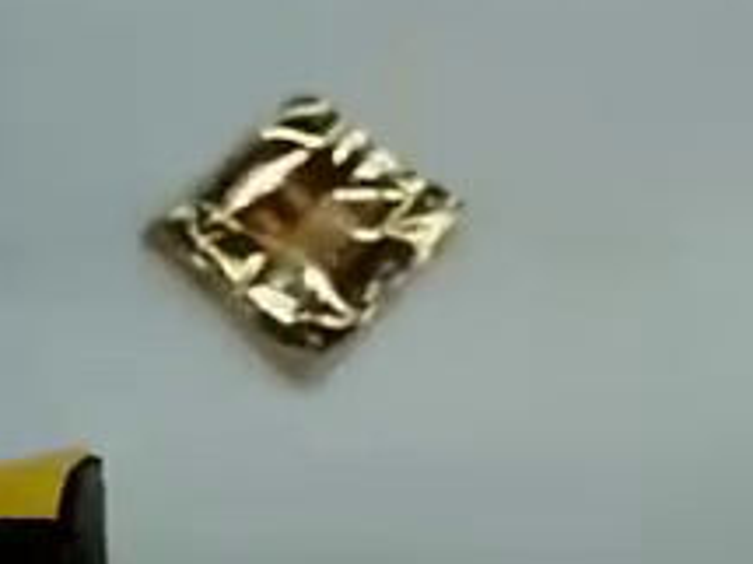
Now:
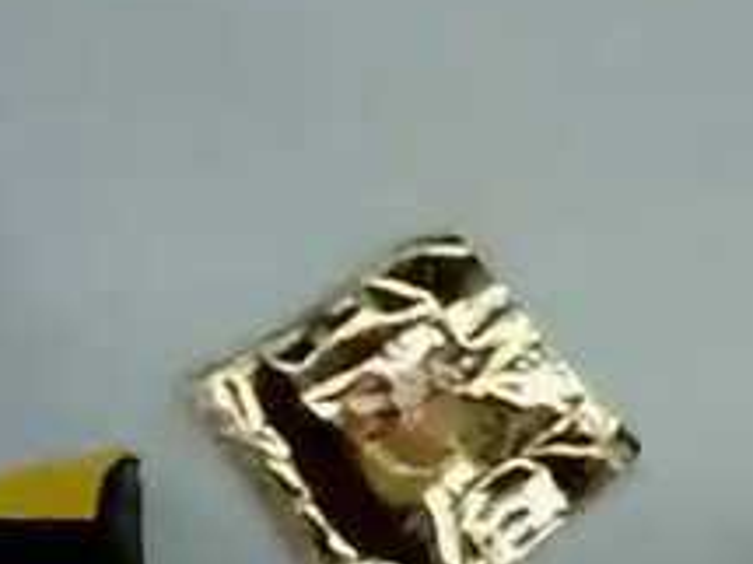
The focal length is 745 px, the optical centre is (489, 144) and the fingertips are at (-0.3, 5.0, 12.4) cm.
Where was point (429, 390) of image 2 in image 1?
[315, 198]
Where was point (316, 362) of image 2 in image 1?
[233, 194]
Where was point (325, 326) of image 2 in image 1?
[234, 170]
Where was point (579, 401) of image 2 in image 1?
[423, 187]
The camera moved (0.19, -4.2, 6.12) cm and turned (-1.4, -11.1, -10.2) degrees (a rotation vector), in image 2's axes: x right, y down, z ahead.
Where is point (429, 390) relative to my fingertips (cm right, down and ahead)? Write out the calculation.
Same point in image 1: (315, 198)
Lens distortion: small
With the camera's turn undone = (315, 198) rotated by (1.4, 11.1, 10.2) degrees = (457, 160)
Parallax in y = 160 - 390 = -230 px
Pixels from centre = 160 - 144 = 16 px
Depth = (focal length * move down - pixels from centre * move ahead) / parallax = (745 * (-4.2) - 16 * 6.12) / (-230) = (-3129 - 97.92) / (-230) = -3226.92 / (-230) = 14.0 cm
Right of the camera ≈ -1.2 cm
Down from the camera ≈ 4.8 cm
Offset = (right, down, depth) - fingertips = (-1.2, 4.8, 14.0) - (-0.3, 5.0, 12.4) = (-0.9, -0.2, 1.6) cm
Would the fingertips close on that exact spot? no
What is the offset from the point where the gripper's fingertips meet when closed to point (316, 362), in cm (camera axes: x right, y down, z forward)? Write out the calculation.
Same point in image 1: (233, 194)
Lens distortion: small
With the camera's turn undone = (233, 194) rotated by (1.4, 11.1, 10.2) degrees = (383, 142)
Parallax in y = 142 - 362 = -220 px
Pixels from centre = 142 - 144 = -2 px
Depth = (focal length * move down - pixels from centre * move ahead) / parallax = (745 * (-4.2) - (-2) * 6.12) / (-220) = (-3129 - (-12.24)) / (-220) = -3116.76 / (-220) = 14.2 cm
Right of the camera ≈ -3.5 cm
Down from the camera ≈ 4.4 cm
Offset = (right, down, depth) - fingertips = (-3.5, 4.4, 14.2) - (-0.3, 5.0, 12.4) = (-3.2, -0.6, 1.8) cm
Would the fingertips close on that exact spot? no
